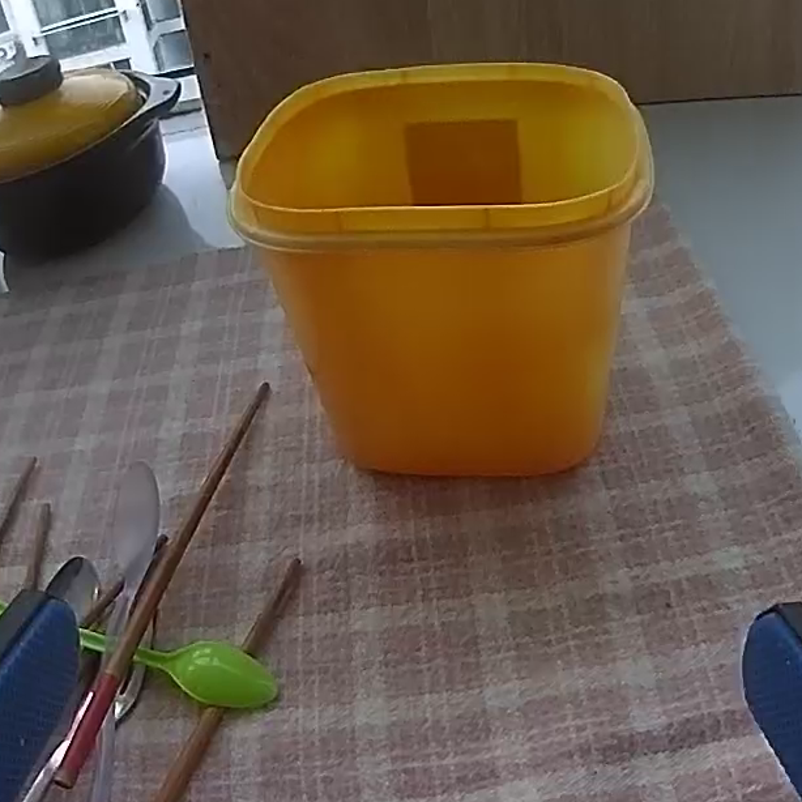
- Look at the green plastic spoon at (213, 673): is the yellow bin at (438, 225) to its left or its right in the photo?
- right
- Is the yellow bin at (438, 225) too wide for fingers limited to a 31 cm opening? (Y/N)
- N
- Direction in the image for moving the yellow bin at (438, 225) to the green plastic spoon at (213, 673)? Answer up or down.
- down
